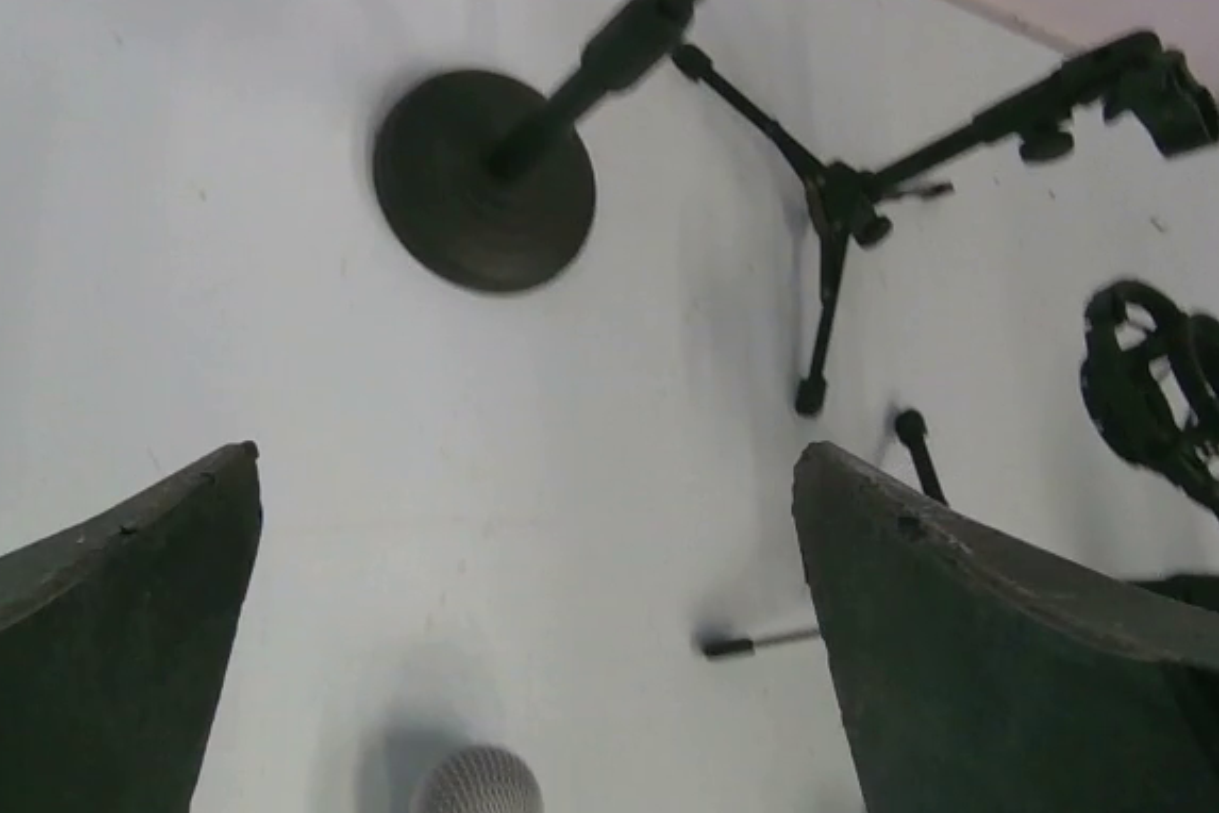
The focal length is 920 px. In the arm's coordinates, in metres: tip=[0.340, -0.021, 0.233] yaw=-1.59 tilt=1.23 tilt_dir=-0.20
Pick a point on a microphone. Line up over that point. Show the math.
Microphone: at (473, 809)
Where the gripper would land: (255, 562)
Error right in the picture: about 0.073 m
Error up in the picture: about -0.084 m
Picture right, in the arm's axes = (cos(yaw), sin(yaw)) = (cos(-1.59), sin(-1.59)) = (-0.019, -1.000)
Picture up, in the arm's axes = (-sin(yaw), cos(yaw)) = (1.000, -0.019)
Move = error right * picture right + error up * picture up = 0.073 * (-0.019, -1.000) + (-0.084) * (1.000, -0.019) = (-0.085, -0.071) m
New position = tip + move = (0.340, -0.021) + (-0.085, -0.071) = (0.255, -0.092) m
Distance to move = sqrt((-0.085)^2 + (-0.071)^2) = 0.111 m
Already lined up (within 0.02 m)? 0.111 >= 0.02, so no
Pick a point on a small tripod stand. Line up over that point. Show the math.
Small tripod stand: at (1132, 75)
Where the gripper would land: (255, 562)
Error right in the picture: about 0.299 m
Error up in the picture: about 0.192 m
Picture right, in the arm's axes = (cos(yaw), sin(yaw)) = (cos(-1.59), sin(-1.59)) = (-0.019, -1.000)
Picture up, in the arm's axes = (-sin(yaw), cos(yaw)) = (1.000, -0.019)
Move = error right * picture right + error up * picture up = 0.299 * (-0.019, -1.000) + 0.192 * (1.000, -0.019) = (0.186, -0.303) m
New position = tip + move = (0.340, -0.021) + (0.186, -0.303) = (0.526, -0.324) m
Distance to move = sqrt(0.186^2 + (-0.303)^2) = 0.356 m
Already lined up (within 0.02 m)? 0.356 >= 0.02, so no
